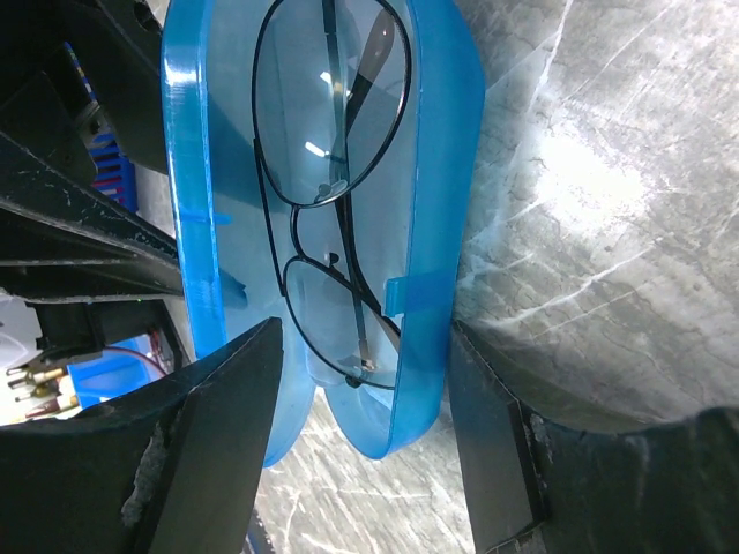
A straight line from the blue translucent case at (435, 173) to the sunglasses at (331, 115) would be 1.9 in long.
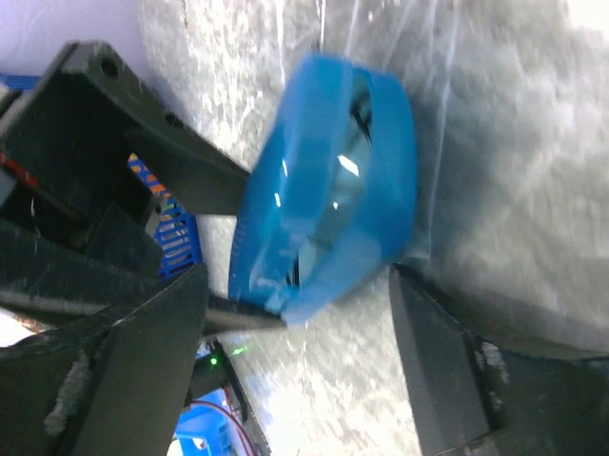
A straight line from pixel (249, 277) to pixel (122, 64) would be 4.2 in long.
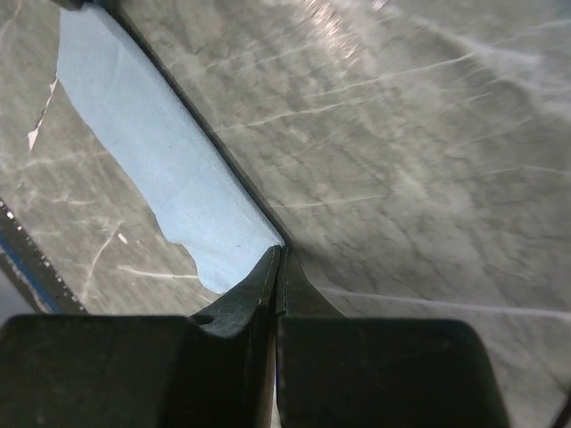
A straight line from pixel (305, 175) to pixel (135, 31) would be 3.6 in long.
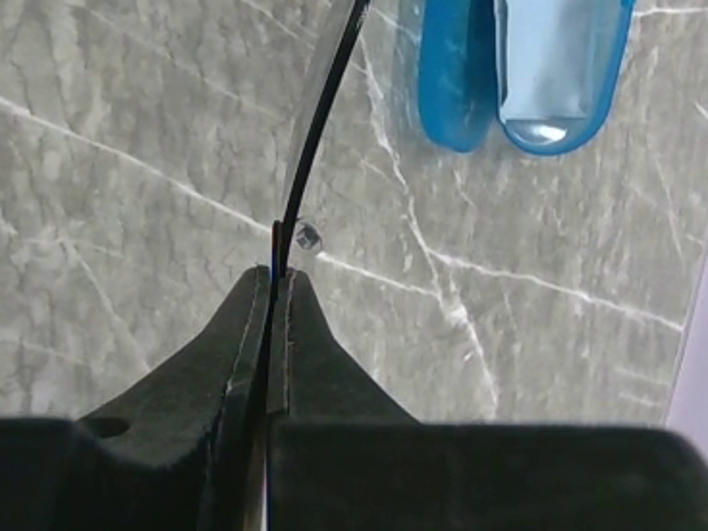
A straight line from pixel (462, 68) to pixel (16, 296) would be 8.6 in long.
